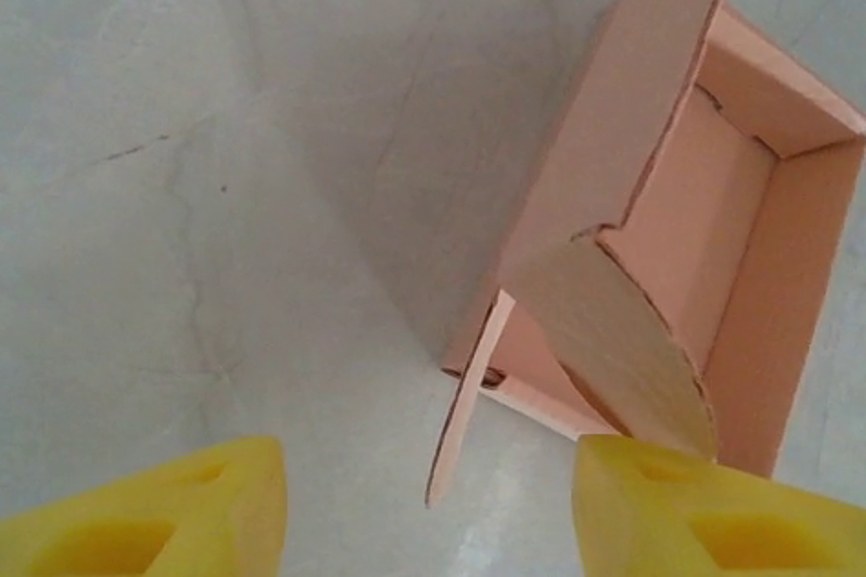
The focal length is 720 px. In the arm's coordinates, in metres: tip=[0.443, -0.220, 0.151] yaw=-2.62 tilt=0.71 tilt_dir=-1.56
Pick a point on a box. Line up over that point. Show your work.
Box: pixel (773, 240)
Going straight down, the gripper lands at: (256, 383)
Error right in the picture ≈ 0.195 m
Error up in the picture ≈ 0.047 m
Picture right, in the arm's axes = (cos(yaw), sin(yaw)) = (cos(-2.62), sin(-2.62)) = (-0.867, -0.498)
Picture up, in the arm's axes = (-sin(yaw), cos(yaw)) = (0.498, -0.867)
Move = error right × picture right + error up × picture up = 0.195 × (-0.867, -0.498) + 0.047 × (0.498, -0.867) = (-0.146, -0.138) m
New position = tip + move = (0.443, -0.220) + (-0.146, -0.138) = (0.297, -0.358) m
Length of the move = √((-0.146)² + (-0.138)²) = 0.201 m
Lined up to begin with (within 0.02 m)? 0.201 ≥ 0.02, so no
